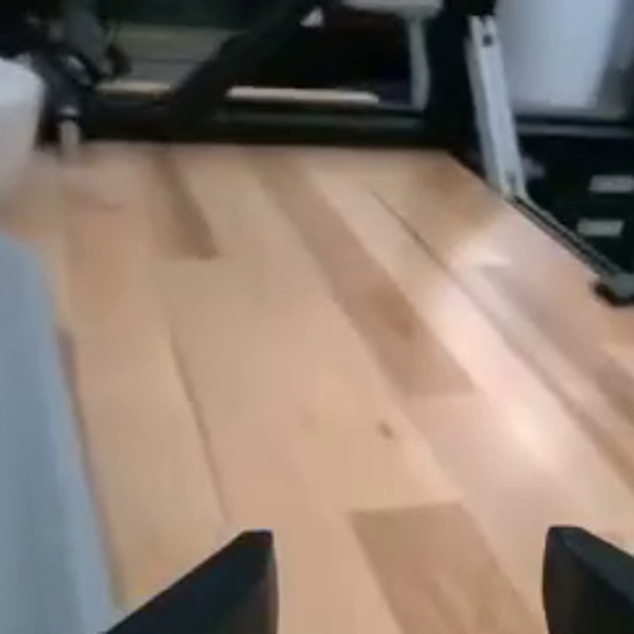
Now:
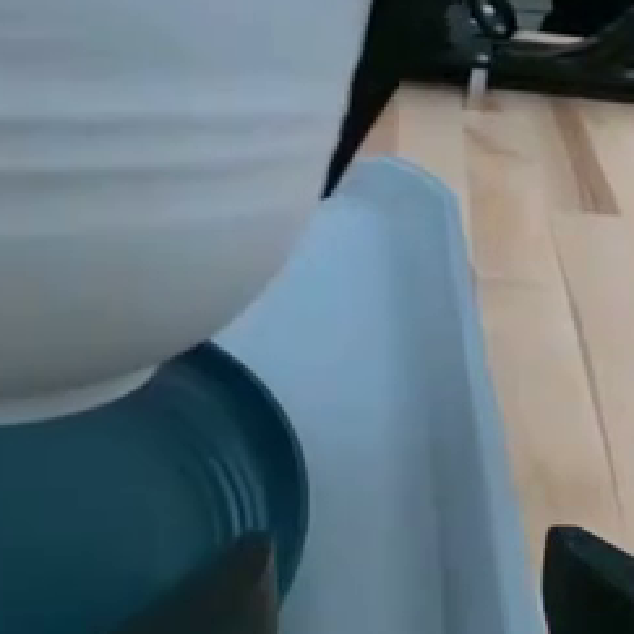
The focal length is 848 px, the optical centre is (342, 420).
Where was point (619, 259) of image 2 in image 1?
[225, 300]
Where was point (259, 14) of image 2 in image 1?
moved
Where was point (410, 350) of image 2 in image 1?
[0, 435]
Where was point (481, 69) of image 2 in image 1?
[71, 122]
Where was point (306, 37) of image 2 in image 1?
moved
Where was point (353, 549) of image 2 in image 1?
out of view
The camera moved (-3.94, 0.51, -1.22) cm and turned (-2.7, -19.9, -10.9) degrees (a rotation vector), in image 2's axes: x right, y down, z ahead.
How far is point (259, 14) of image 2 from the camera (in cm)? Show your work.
In image 1: it moved, so can't triangulate
Estimated depth: about 11.1 cm
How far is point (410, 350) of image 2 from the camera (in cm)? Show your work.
In image 1: (0, 435)
Lens distortion: small
Without the rotation = (0, 435) rotated by (2.7, 19.9, 10.9) degrees = (316, 362)
Shift in x = 316 - 410 = -94 px
Pixels from centre = 316 - 342 = -26 px
Depth = (focal length * move right - pixels from centre * move ahead) / shift = (848 * (-3.94) - (-26) * (-1.22)) / (-94) = (-3341.12 - 31.72) / (-94) = -3372.84 / (-94) = 35.9 cm
